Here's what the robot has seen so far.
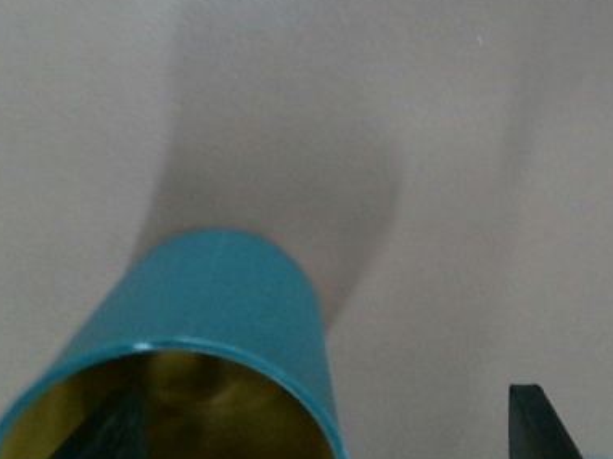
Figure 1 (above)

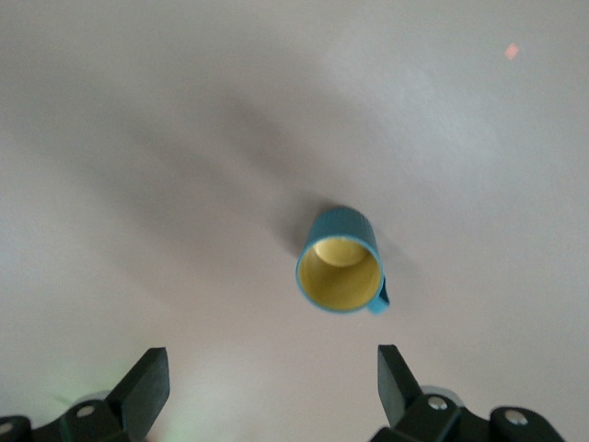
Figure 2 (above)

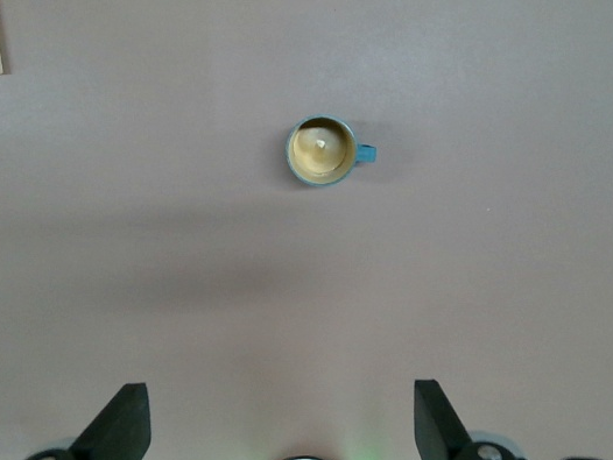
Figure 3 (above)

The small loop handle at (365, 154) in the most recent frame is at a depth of fifty-four centimetres.
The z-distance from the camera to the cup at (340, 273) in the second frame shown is forty centimetres.
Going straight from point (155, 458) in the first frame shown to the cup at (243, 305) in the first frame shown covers eight centimetres.
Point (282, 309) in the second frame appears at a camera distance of forty-six centimetres.
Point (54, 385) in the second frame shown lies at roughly fifty-seven centimetres from the camera.
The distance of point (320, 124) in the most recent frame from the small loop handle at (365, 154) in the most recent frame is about nine centimetres.
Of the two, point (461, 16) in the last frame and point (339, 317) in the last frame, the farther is point (339, 317) in the last frame.
